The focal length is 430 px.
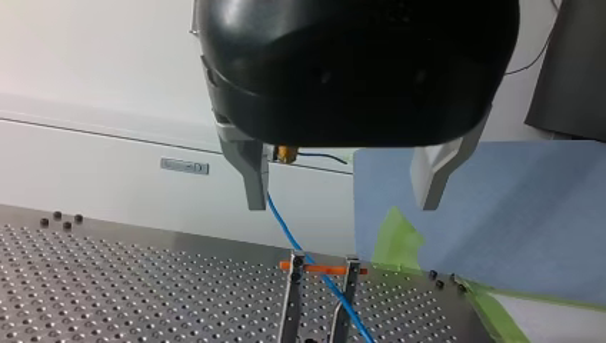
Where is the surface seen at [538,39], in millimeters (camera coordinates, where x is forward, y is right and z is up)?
(1114, 588, 373)

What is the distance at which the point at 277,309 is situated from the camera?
1.509ft

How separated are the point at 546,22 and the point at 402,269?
86.0 cm

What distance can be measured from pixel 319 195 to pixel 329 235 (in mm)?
106

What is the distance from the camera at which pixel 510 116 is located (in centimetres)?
118.3

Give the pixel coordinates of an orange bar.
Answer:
(322,270)

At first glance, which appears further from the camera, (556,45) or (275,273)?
(556,45)

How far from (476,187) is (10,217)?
32.46 inches

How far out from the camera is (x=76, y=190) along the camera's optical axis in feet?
3.532

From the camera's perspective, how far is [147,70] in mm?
1241

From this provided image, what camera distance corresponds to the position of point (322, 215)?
107.6 cm

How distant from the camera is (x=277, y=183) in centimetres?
106.2

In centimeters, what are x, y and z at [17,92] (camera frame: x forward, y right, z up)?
(126.2, -84.2, 27.0)

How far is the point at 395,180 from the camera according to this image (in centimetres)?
90.5

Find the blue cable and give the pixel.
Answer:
[286,230]

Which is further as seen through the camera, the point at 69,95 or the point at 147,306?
the point at 69,95

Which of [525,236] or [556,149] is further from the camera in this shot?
[556,149]

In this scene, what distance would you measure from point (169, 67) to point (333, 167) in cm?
57.3

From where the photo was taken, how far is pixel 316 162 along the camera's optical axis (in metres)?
1.047
